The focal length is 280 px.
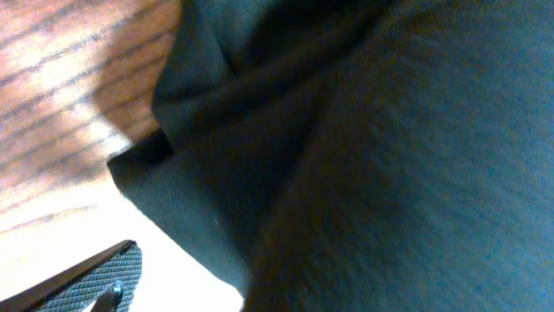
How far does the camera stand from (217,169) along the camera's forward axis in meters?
0.086

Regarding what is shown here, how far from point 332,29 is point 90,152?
90 millimetres

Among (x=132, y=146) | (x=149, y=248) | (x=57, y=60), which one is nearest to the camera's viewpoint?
(x=57, y=60)

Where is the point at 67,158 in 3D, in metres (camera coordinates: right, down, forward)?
(-0.070, 0.000, 0.093)

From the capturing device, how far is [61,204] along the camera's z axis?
0.101 metres

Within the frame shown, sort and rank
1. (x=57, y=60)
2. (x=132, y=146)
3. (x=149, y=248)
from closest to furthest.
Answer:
(x=57, y=60) → (x=132, y=146) → (x=149, y=248)

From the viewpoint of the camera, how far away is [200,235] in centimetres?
9.1

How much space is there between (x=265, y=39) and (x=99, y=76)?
0.172ft

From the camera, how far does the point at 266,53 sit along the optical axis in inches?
3.69

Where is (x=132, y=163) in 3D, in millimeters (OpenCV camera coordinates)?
(-49, 2, 94)

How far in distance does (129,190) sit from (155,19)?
0.053 meters

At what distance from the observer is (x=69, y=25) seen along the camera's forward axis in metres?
0.074

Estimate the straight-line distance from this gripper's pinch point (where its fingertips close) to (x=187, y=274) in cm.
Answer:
7.7

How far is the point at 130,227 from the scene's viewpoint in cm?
11.8

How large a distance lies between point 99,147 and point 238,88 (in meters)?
0.052

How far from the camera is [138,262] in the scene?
0.314 ft

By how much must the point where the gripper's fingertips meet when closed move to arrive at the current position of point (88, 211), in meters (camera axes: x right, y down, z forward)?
(-0.071, -0.013, 0.011)

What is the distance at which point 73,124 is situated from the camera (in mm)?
88

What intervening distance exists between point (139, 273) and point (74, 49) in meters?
0.073

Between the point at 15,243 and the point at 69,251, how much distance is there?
1.7cm

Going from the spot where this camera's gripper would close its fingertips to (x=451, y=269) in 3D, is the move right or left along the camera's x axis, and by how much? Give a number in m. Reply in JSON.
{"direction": "right", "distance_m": 0.037}

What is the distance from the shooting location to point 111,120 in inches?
3.62

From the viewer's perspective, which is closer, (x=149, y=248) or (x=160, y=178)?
(x=160, y=178)

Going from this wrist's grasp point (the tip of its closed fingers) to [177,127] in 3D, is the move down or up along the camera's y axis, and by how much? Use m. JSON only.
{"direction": "up", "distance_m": 0.043}

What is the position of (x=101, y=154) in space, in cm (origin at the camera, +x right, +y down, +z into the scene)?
(-6.1, -0.1, 9.6)

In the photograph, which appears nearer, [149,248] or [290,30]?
[290,30]
